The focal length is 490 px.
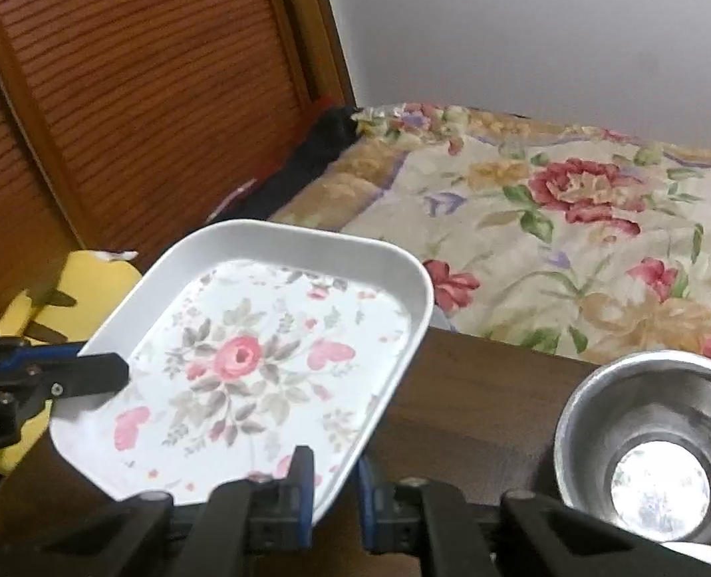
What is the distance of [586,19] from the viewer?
1.491 meters

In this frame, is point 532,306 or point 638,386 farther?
point 532,306

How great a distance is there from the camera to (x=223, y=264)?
0.764ft

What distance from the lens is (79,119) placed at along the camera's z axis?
29.17 inches

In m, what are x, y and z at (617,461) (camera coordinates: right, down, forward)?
(0.144, 0.090, 0.228)

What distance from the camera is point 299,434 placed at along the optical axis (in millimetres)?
164

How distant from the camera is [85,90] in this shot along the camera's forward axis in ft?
2.416

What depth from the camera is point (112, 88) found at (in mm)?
783

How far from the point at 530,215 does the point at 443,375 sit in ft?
2.232

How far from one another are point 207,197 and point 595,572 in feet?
3.523

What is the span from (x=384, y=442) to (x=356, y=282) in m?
0.122

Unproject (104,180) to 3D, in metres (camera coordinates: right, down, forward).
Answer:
(-0.460, -0.211, 0.814)

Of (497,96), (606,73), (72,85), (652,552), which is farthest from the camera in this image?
(497,96)

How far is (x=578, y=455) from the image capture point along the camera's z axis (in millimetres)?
214

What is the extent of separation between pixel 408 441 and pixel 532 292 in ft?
1.726

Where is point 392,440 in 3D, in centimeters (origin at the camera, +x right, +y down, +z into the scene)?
(2.2, 8.9, 28.2)

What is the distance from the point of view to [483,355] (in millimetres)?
317

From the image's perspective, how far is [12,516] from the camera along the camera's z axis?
28.5 centimetres

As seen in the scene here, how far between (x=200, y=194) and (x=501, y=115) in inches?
32.53

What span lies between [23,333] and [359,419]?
0.710m

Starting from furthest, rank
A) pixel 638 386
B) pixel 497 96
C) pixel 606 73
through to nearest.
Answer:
pixel 497 96 → pixel 606 73 → pixel 638 386

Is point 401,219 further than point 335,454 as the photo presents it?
Yes
